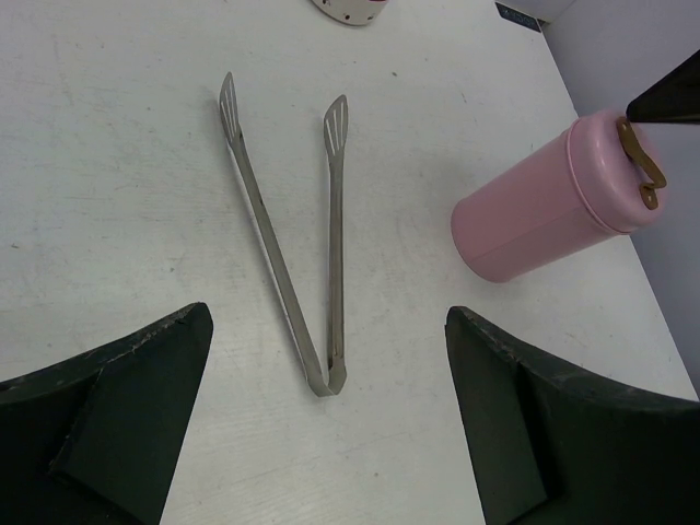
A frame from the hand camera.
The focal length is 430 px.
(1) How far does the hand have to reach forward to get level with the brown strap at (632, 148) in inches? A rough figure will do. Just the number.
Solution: 8
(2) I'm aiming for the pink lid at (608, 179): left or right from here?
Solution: right
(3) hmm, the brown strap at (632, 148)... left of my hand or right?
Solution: right
